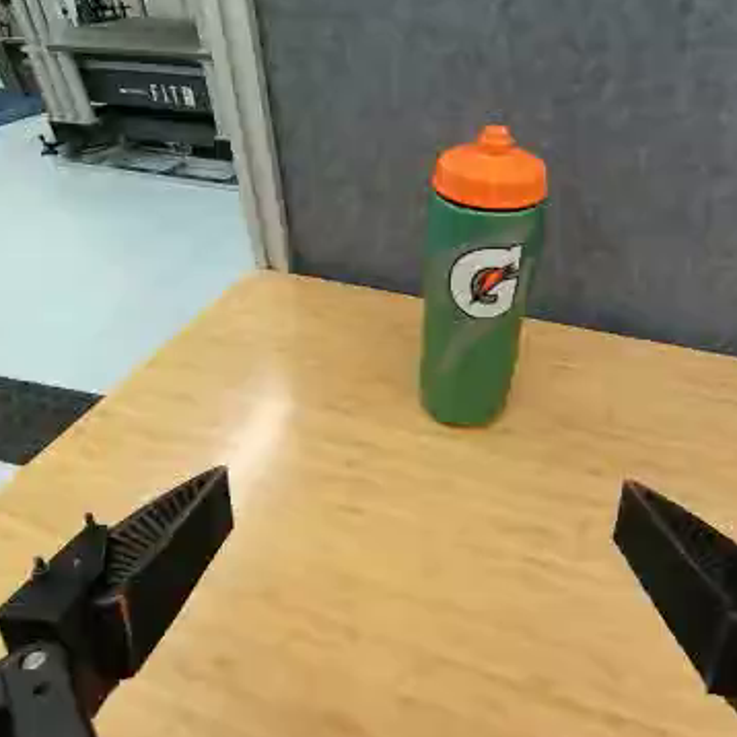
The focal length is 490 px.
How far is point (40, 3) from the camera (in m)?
2.312
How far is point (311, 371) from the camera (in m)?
0.457
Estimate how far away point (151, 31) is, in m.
2.655
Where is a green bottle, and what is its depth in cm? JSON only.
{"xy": [488, 202], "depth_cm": 28.4}
